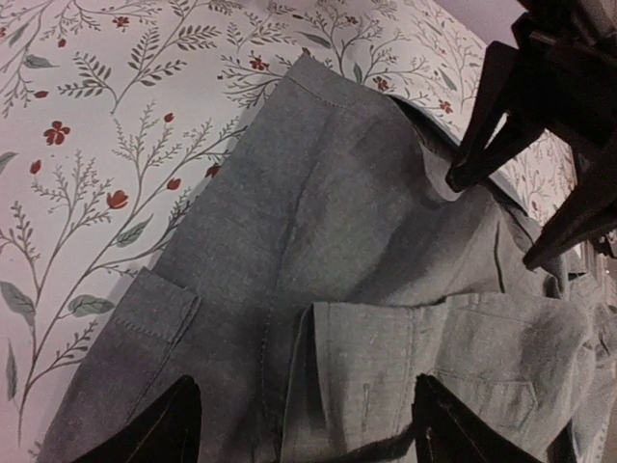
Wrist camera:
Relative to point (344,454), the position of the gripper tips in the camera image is higher.
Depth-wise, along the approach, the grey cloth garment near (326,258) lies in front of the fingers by 6.4 centimeters.
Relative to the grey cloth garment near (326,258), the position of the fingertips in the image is lower.
